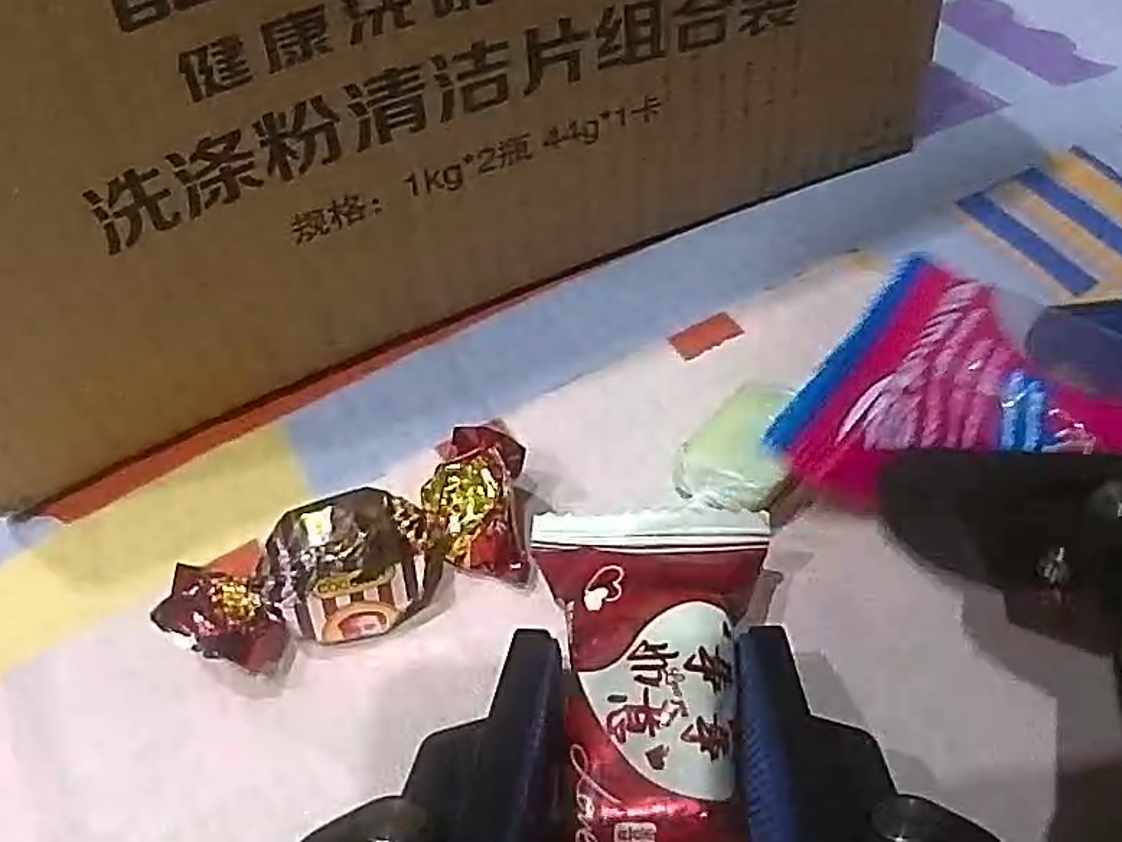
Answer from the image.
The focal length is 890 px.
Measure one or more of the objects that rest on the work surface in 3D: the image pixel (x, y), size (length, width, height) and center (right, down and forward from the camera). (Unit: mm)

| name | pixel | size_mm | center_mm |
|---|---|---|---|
| gold wrapped candy | [352, 565] | [63, 21, 19] | [-34, 22, 134] |

